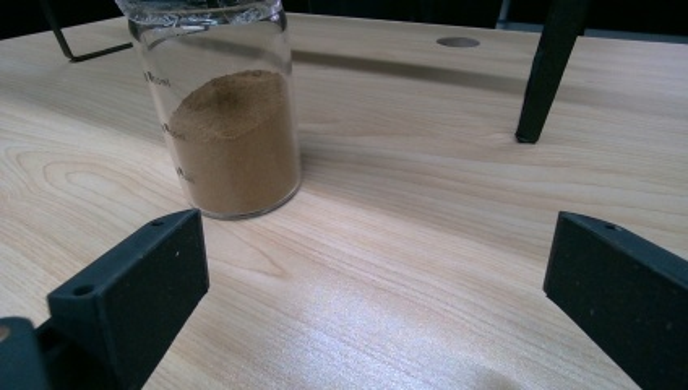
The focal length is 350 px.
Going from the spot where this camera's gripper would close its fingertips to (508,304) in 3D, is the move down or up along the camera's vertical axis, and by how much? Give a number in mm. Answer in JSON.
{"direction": "down", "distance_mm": 31}

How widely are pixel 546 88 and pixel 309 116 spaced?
14.2cm

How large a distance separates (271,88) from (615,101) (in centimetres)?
26.1

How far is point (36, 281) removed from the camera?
0.13m

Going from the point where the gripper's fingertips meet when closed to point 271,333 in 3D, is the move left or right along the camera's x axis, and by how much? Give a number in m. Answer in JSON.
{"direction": "left", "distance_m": 0.032}

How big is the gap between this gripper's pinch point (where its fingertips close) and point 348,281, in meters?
0.03

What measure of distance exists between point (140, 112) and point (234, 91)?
0.16 m

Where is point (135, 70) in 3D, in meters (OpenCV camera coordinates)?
(-0.192, -0.114, 0.323)

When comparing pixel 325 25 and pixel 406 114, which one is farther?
pixel 325 25

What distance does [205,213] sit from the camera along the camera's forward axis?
0.520 feet

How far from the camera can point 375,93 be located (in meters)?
0.27

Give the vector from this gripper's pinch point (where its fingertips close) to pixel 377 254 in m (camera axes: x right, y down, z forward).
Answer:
(0.005, 0.017, 0.028)

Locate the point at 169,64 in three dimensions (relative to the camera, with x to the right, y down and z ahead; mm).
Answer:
(-60, -45, 121)

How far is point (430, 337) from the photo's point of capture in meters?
0.11

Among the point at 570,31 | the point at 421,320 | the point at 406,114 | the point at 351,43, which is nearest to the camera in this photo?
the point at 421,320

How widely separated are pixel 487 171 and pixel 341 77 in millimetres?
166

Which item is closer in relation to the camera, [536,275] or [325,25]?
[536,275]

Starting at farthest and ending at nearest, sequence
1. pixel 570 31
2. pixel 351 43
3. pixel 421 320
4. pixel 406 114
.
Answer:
pixel 351 43, pixel 406 114, pixel 570 31, pixel 421 320

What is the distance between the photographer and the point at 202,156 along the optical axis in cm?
14.0

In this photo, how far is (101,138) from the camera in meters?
0.22

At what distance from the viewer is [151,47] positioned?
0.391 ft

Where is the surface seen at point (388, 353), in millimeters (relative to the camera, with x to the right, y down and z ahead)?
(14, 49, 108)

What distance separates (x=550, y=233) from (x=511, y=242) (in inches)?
0.77

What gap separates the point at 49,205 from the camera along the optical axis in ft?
0.55

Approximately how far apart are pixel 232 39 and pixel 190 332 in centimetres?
9.9

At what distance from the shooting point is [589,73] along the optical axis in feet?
1.01
